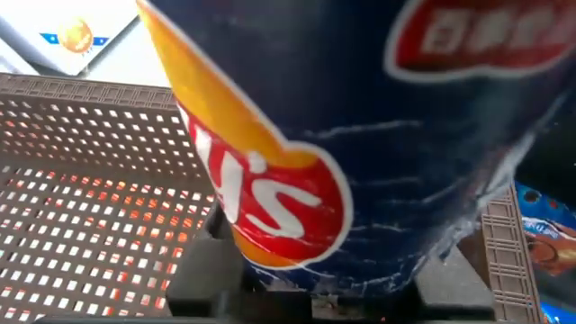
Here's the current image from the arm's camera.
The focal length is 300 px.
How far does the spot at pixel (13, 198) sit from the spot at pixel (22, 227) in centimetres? Around 2.8 cm.
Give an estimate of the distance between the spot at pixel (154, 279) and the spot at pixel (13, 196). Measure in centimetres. Approximately 14.1 cm.
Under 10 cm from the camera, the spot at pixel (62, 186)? no
